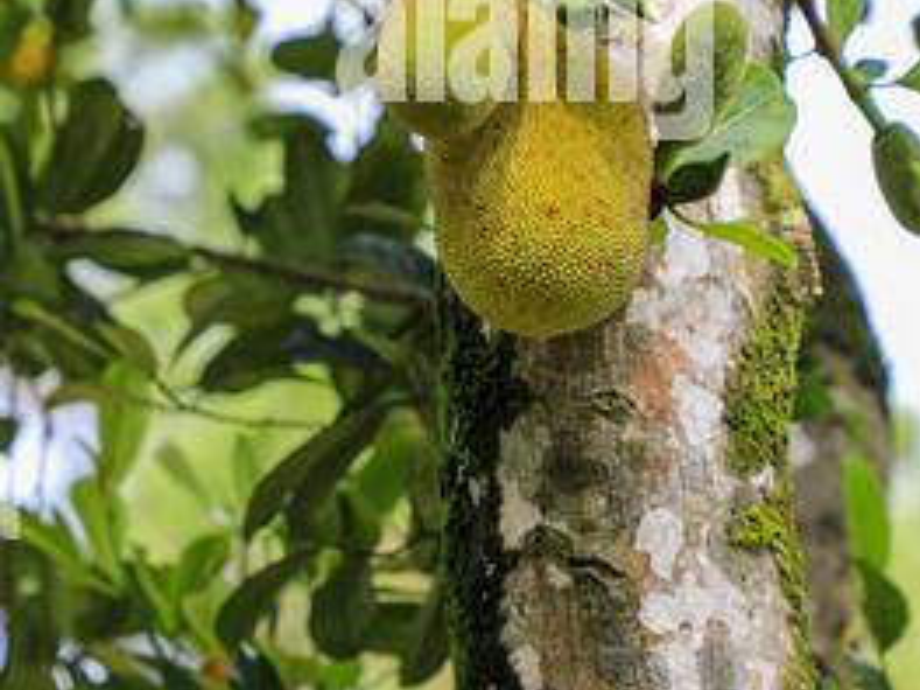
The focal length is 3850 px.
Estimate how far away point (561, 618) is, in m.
2.56
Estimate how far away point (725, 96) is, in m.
2.56
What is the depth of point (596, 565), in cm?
255.7
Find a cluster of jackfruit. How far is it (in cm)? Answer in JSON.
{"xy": [515, 145], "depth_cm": 245.9}
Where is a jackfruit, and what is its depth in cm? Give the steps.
Pixel: (547, 211)
Edge pixels: (494, 327), (606, 71)
Size in the image = sqrt((606 - 494)^2 + (327 - 71)^2) = 279 px
Physical size ≈ 17.8 cm
Depth = focal length * physical size / size in the image = 3850 * 17.8 / 279 = 245.6 cm
